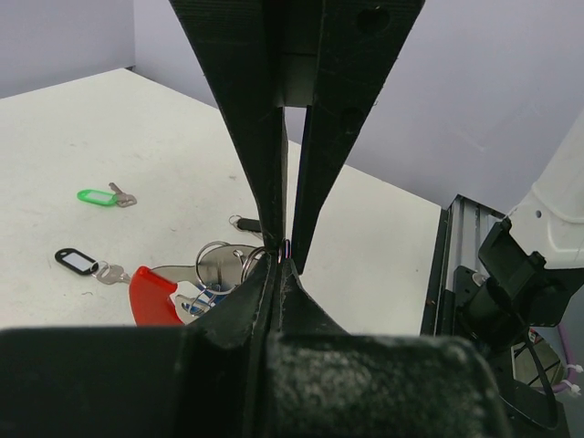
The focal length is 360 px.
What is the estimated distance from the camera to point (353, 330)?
390mm

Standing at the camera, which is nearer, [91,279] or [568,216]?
[568,216]

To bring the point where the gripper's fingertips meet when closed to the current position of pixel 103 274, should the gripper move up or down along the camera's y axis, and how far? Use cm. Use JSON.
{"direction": "down", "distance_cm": 3.5}

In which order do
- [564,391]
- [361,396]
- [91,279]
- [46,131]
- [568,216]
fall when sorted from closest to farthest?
[361,396], [568,216], [91,279], [564,391], [46,131]

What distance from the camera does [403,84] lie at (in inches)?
23.82

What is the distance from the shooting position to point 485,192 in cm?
64.7

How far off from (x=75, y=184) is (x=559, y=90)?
0.694 metres

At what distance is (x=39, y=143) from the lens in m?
0.499

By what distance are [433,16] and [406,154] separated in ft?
0.740

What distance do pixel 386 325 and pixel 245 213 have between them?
0.229 meters

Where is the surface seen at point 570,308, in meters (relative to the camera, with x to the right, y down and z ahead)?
(0.400, 0.122, 0.505)

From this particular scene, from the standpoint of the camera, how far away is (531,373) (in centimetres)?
40.5

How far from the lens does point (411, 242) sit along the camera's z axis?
53.5cm

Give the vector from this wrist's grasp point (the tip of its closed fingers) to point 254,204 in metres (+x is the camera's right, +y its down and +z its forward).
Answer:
(-0.046, -0.043, 0.363)

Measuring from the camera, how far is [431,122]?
0.620 m

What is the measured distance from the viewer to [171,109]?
0.665 m

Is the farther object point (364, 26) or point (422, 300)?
point (422, 300)

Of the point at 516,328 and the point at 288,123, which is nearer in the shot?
the point at 516,328

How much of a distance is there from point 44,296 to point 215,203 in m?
0.225

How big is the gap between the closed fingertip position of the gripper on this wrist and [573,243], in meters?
0.280

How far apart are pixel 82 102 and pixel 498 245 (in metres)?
0.659

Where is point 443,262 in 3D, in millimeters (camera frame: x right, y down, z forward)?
(222, 57, 519)

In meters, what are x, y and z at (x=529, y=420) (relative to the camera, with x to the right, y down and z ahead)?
(0.232, 0.191, 0.344)

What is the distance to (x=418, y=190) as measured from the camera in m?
0.693

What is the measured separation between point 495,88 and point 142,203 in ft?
1.810

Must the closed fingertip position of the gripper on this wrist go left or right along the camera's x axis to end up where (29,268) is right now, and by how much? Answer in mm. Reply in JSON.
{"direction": "left", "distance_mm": 253}

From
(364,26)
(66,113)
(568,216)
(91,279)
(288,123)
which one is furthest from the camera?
(288,123)
